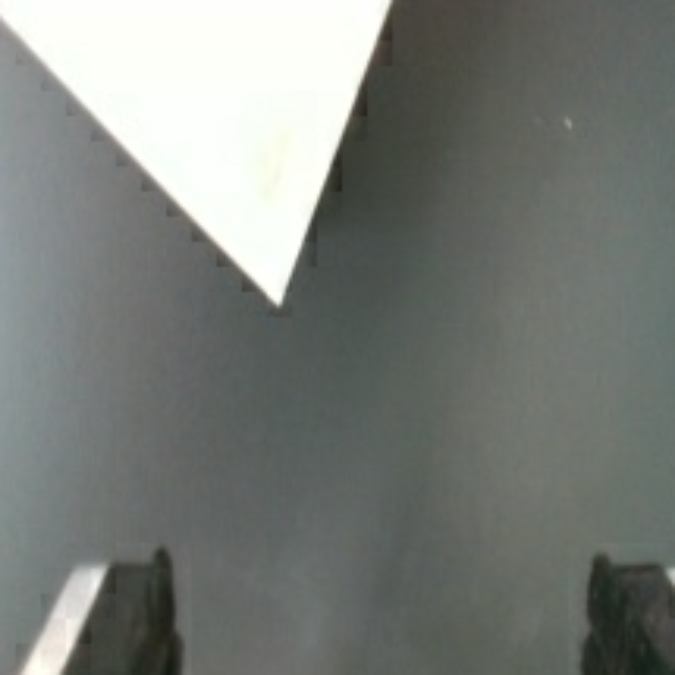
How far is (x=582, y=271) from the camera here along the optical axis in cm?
15.8

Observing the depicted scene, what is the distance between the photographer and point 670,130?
0.509 feet

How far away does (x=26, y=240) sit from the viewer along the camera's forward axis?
135 mm

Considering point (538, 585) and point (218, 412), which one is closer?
point (218, 412)

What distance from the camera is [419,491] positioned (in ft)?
0.530

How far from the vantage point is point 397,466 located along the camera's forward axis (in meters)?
0.159

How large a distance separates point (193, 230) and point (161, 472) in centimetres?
4.2

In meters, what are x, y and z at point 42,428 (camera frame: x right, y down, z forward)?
(-0.084, 0.015, 0.143)

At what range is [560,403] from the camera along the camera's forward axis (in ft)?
0.538

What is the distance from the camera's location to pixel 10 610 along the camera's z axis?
0.149 metres

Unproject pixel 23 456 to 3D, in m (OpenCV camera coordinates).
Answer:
(-0.089, 0.019, 0.143)

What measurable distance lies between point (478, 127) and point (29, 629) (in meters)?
0.159

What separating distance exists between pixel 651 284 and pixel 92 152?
0.564ft

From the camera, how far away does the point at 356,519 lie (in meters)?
0.160

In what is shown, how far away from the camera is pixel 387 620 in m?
0.167

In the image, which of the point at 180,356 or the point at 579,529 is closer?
the point at 180,356

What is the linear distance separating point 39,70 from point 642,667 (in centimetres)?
15.0

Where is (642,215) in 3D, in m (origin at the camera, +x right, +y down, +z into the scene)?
(0.098, -0.022, 0.158)

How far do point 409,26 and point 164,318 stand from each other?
8.4 centimetres

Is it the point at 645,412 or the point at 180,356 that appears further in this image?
the point at 645,412

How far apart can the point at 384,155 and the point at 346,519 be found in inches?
2.59
